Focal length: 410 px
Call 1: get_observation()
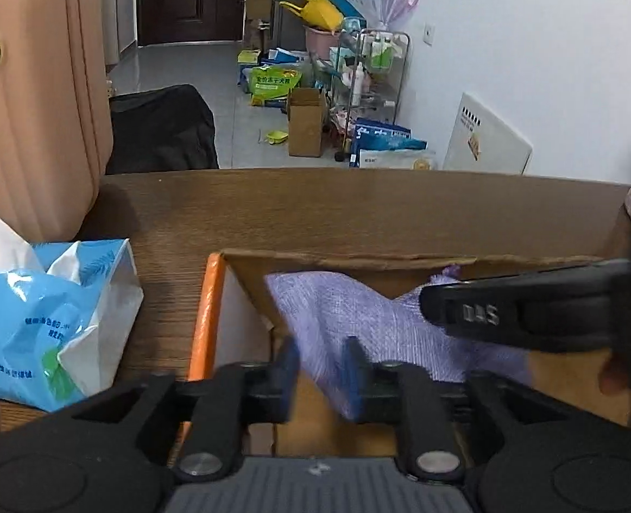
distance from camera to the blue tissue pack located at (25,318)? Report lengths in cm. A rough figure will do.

17

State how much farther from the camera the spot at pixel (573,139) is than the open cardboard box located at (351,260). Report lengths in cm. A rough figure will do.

60

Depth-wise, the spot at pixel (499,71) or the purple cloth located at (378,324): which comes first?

purple cloth located at (378,324)

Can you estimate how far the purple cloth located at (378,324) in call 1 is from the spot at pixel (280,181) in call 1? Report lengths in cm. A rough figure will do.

26

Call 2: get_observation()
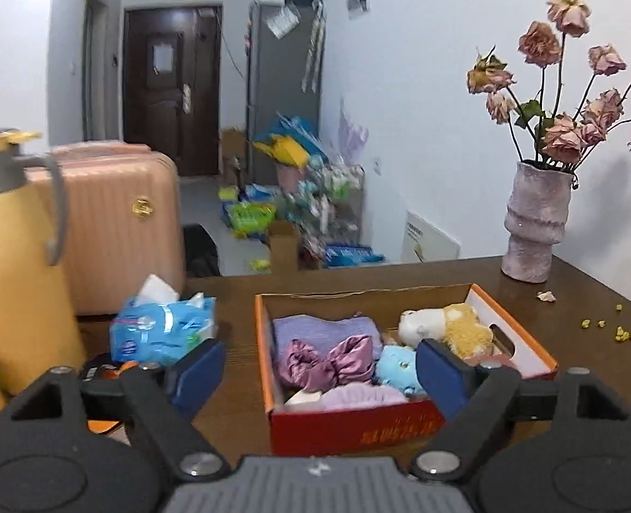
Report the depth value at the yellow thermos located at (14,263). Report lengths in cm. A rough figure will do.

35

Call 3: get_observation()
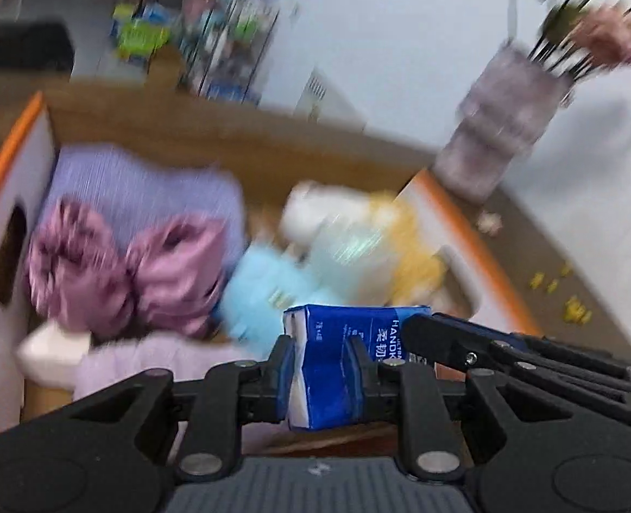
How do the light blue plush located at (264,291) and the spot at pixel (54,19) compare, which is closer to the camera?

light blue plush located at (264,291)

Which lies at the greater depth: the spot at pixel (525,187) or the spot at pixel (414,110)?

spot at pixel (414,110)

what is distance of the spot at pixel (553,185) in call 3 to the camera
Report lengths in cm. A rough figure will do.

67

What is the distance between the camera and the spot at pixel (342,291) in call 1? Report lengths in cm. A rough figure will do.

17

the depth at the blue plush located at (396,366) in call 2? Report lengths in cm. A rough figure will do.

46

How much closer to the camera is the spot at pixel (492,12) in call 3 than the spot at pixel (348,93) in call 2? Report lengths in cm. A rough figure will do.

164

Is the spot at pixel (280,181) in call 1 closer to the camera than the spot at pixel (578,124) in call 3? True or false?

True

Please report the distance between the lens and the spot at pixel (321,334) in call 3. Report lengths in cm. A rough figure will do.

16

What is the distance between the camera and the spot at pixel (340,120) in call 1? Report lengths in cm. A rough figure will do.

192

